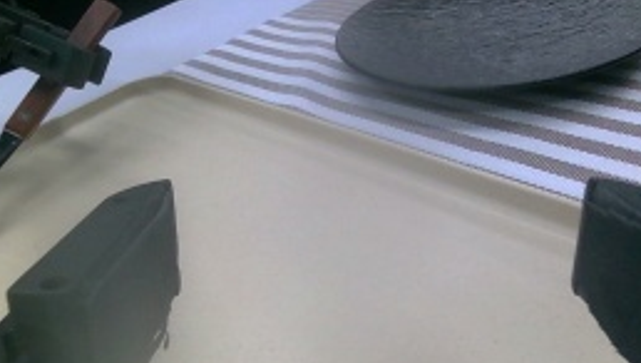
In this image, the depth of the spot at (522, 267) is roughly 0.20m.
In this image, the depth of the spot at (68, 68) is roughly 0.30m.
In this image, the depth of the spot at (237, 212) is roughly 0.26m.
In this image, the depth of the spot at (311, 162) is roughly 0.28m.
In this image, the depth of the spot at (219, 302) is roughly 0.22m.
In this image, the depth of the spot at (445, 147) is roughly 0.28m.
